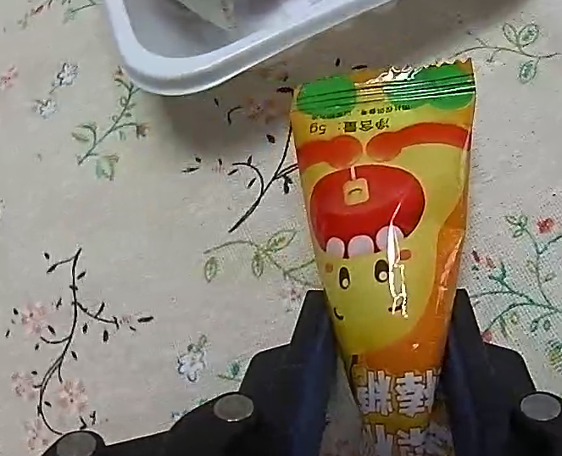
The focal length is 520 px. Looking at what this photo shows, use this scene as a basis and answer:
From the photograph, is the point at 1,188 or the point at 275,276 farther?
the point at 1,188

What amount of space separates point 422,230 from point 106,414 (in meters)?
0.100

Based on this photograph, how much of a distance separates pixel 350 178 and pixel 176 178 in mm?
64

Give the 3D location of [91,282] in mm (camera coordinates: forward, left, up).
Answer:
(149, 57, -17)

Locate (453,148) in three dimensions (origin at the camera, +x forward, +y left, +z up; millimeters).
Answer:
(104, -36, 16)

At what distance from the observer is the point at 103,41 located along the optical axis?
0.181 metres

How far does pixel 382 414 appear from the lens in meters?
0.096

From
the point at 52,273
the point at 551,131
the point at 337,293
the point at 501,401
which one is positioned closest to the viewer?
the point at 501,401

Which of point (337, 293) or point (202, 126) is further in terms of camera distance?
point (202, 126)

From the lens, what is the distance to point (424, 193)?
102 millimetres

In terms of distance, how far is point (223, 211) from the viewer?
0.478ft

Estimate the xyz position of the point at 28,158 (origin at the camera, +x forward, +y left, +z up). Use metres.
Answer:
(0.170, 0.091, 0.022)

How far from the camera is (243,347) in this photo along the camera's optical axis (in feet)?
0.434

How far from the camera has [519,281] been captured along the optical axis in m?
0.120

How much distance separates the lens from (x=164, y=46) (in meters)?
0.140

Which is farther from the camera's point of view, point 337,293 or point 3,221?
point 3,221

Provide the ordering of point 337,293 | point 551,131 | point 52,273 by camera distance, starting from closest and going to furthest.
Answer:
point 337,293
point 551,131
point 52,273

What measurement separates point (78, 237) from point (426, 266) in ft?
0.352

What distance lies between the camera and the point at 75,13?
0.190m

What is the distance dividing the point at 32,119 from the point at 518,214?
0.167 metres

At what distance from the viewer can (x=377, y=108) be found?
110 mm

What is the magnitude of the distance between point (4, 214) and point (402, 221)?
0.137 m
